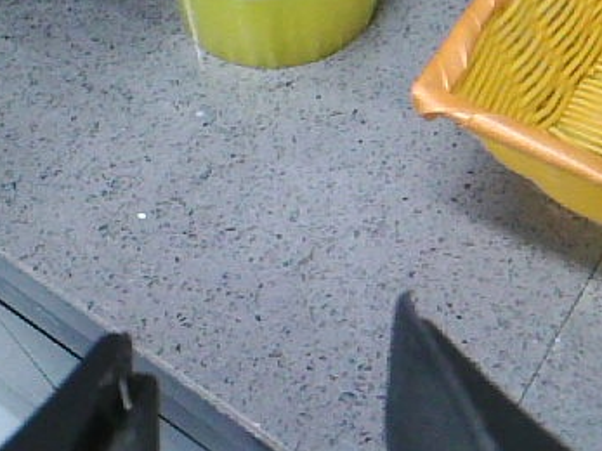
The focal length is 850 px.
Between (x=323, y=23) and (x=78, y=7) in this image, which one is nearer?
(x=323, y=23)

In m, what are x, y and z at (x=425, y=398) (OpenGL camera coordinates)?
(0.013, -0.019, -0.096)

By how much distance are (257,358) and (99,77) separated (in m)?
0.178

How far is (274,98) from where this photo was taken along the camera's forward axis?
419mm

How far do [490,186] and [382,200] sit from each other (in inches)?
1.86

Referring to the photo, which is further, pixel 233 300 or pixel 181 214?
pixel 181 214

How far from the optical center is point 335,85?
42.0 centimetres

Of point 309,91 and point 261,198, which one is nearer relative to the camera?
point 261,198

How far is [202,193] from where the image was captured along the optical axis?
1.280ft

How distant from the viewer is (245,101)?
418mm

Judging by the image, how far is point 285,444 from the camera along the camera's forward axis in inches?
12.89

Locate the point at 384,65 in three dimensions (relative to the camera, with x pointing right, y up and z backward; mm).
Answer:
(42, 80, -425)

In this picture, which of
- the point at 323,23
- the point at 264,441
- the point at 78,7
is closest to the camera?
the point at 264,441

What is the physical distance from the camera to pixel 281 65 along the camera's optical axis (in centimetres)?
42.8

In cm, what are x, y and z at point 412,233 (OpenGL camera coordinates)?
(4.8, -0.3, -37.2)

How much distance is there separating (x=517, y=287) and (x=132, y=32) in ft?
0.779

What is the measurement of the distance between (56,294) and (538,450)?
0.312 meters

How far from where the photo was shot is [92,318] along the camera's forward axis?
36.0 cm

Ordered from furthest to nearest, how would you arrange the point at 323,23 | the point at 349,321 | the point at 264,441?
the point at 323,23
the point at 349,321
the point at 264,441

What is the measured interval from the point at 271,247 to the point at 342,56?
11.6cm

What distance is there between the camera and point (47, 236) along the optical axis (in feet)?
1.253

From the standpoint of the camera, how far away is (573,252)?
36.2cm

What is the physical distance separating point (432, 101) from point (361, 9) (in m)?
0.139
